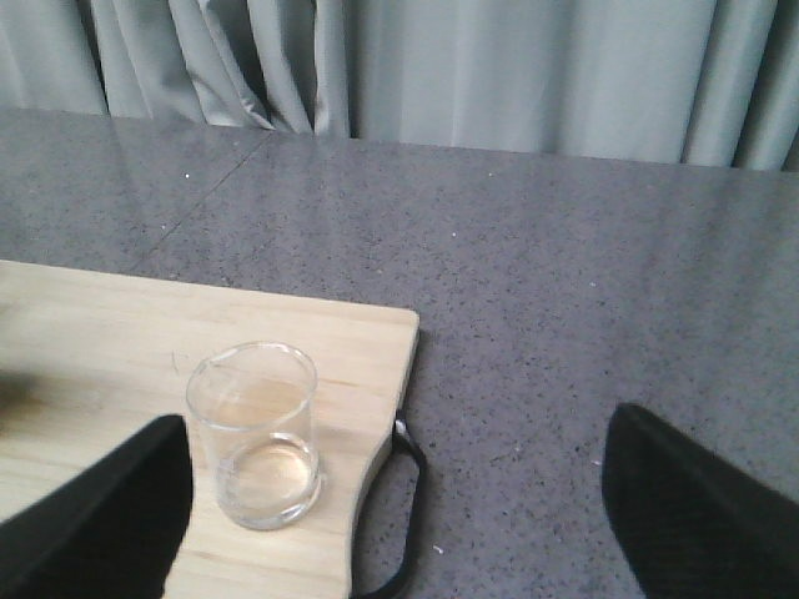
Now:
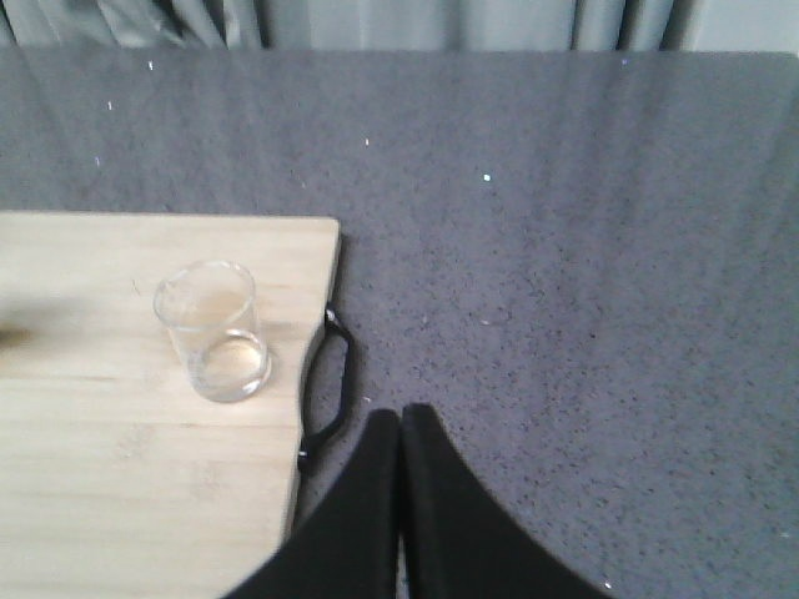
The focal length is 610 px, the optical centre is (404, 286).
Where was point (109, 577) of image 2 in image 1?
out of view
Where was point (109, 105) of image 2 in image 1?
[186, 176]
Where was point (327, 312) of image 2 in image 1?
[397, 423]
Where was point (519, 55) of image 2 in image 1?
[623, 164]
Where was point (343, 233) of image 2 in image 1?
[422, 330]
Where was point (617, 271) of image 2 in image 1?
[769, 415]
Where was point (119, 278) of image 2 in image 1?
[157, 353]
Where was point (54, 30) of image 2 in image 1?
[147, 105]
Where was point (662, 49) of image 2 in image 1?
[784, 170]
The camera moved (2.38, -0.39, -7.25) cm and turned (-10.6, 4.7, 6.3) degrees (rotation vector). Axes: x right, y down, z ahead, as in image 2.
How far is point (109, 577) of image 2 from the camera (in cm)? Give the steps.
Same point in image 1: out of view, so can't triangulate
Estimated depth ≈ 26.2 cm
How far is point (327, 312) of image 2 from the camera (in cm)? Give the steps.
Same point in image 1: (397, 423)
Lens distortion: small
Without the rotation = (397, 423) rotated by (10.6, -4.7, -6.3) degrees = (356, 311)
Shift in x = 356 - 327 = 29 px
Pixels from centre = 356 - 404 = -48 px
Depth = (focal length · move right - pixels from centre · move ahead) / shift = (610 · 2.38 - (-48) · (-7.25)) / 29 = (1451.8 - 348) / 29 = 1103.8 / 29 = 38.1 cm
